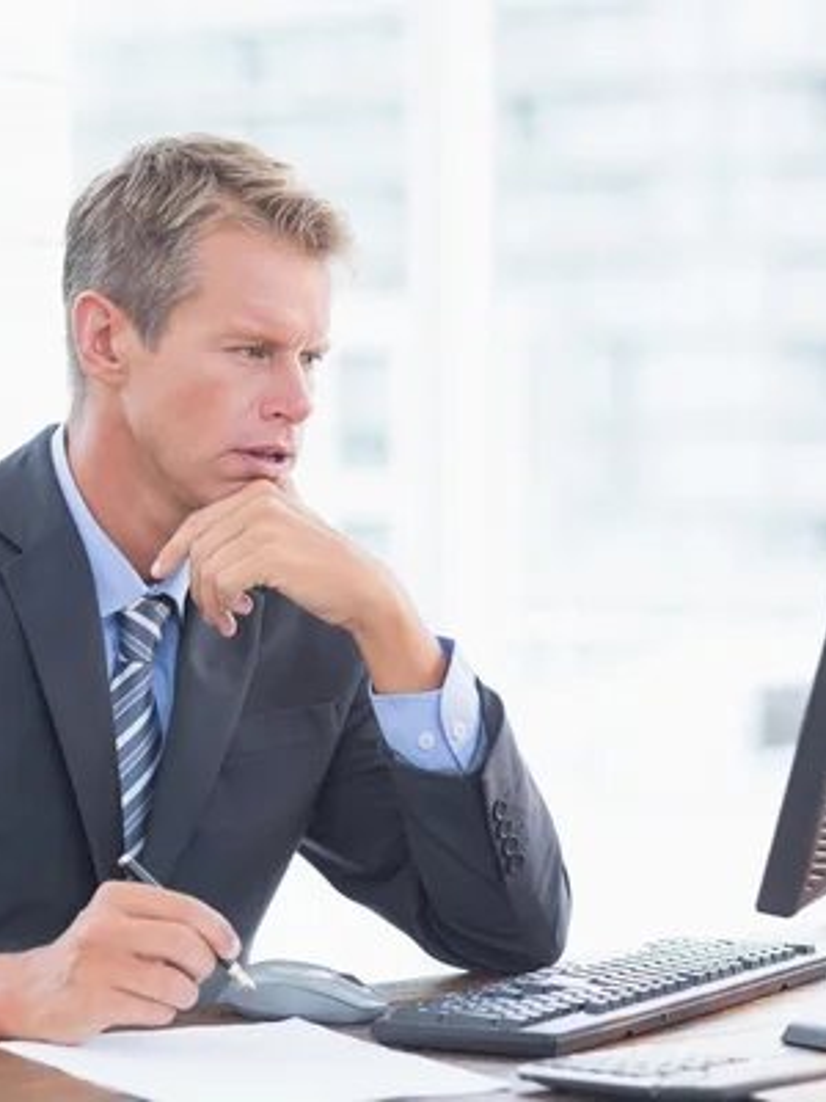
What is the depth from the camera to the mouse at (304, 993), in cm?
330.5
